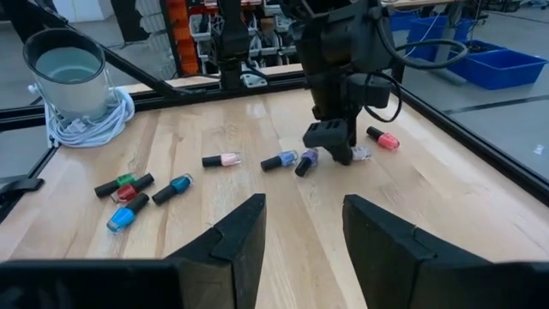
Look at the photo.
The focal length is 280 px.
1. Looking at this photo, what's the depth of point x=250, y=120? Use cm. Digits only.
57.5
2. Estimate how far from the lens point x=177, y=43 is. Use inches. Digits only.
91.2
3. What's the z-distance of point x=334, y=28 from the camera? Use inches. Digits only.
12.9
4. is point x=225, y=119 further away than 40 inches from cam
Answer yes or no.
no
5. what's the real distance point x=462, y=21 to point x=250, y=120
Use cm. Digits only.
322.2
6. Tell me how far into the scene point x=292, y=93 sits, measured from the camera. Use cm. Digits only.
66.9
